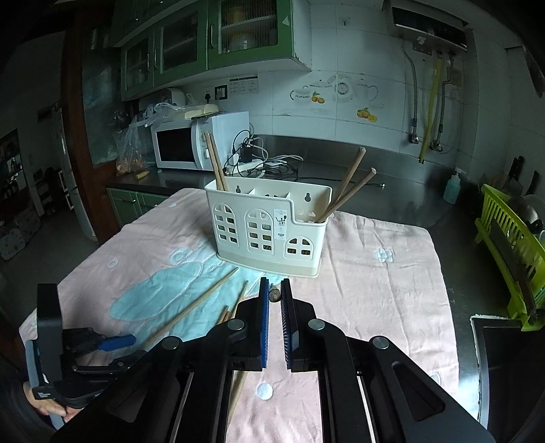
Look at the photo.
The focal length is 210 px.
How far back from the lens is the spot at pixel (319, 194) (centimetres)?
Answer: 32.1 centimetres.
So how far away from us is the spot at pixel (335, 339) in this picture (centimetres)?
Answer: 6.5 centimetres.
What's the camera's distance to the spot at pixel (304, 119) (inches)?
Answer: 36.6 inches.
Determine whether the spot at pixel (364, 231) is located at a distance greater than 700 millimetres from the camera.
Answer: Nope.
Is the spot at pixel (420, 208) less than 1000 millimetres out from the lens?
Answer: Yep.
